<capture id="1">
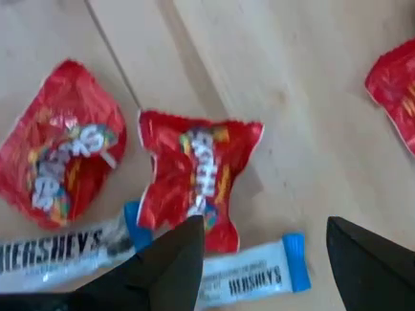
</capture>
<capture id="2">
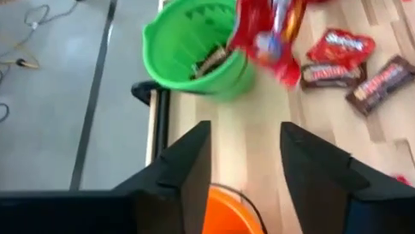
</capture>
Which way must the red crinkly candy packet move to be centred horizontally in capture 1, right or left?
right
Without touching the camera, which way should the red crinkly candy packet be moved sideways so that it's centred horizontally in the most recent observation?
left
